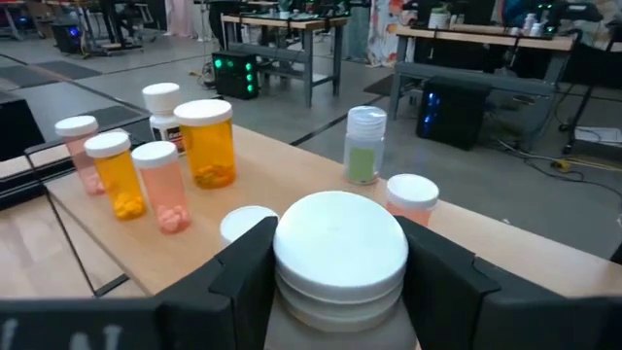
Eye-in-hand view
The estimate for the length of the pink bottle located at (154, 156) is 6.5 cm.
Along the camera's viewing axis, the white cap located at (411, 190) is 16.5 cm out.
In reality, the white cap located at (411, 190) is 2.7 cm wide.
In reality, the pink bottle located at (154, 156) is 2.5 cm wide.
